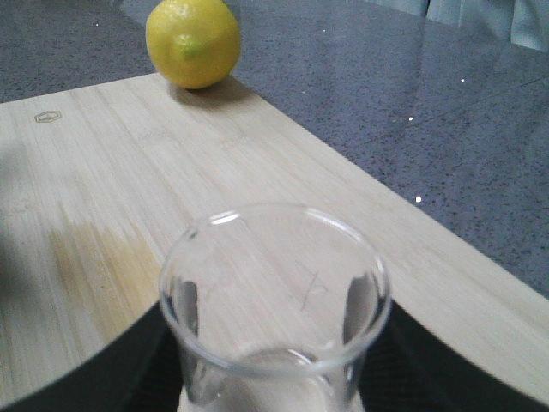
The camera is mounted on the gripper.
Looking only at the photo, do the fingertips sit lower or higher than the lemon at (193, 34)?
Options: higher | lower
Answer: lower
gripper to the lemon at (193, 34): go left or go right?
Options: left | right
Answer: left
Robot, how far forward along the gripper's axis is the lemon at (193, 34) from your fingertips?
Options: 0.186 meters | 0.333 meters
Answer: 0.186 meters
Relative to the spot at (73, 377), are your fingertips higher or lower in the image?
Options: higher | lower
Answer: higher
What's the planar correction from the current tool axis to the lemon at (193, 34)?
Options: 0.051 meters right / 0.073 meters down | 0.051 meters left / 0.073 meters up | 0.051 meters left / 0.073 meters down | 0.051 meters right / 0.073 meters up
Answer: 0.051 meters left / 0.073 meters up
